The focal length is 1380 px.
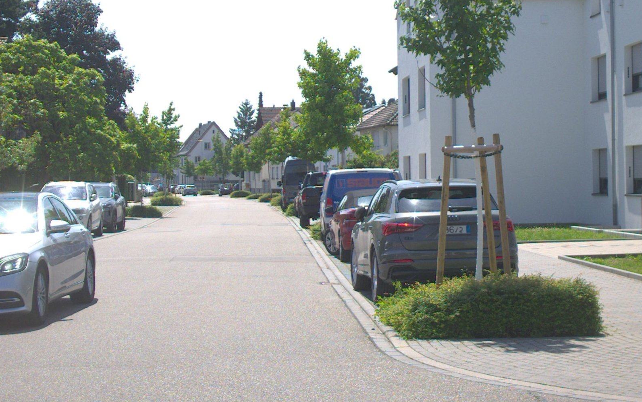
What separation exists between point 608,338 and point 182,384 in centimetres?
483

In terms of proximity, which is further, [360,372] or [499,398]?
[360,372]

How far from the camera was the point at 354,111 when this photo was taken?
38.1 meters

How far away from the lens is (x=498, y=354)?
1251 cm

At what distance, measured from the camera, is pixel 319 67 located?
38.9m

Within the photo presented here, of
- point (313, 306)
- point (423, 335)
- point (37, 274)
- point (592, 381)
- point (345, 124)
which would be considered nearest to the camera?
point (592, 381)

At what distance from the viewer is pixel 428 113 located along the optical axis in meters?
47.7

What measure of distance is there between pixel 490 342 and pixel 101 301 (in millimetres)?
6687

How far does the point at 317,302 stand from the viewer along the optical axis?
18698mm

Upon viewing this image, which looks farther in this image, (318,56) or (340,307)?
(318,56)

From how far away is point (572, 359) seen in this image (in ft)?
39.7

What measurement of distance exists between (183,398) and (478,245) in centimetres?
771

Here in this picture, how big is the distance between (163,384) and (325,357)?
7.25 ft

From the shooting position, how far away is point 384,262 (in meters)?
18.0

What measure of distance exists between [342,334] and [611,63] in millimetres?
30876

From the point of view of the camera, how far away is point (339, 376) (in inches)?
441

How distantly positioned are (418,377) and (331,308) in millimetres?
6667

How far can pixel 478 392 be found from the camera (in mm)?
10237

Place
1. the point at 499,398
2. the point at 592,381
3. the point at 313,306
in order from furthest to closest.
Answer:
the point at 313,306
the point at 592,381
the point at 499,398

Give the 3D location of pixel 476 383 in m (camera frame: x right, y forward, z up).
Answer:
(1.22, 10.85, -1.42)

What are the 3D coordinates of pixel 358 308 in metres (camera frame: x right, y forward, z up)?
(0.48, 17.84, -1.38)

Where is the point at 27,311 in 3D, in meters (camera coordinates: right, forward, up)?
(-3.19, 14.97, -1.19)
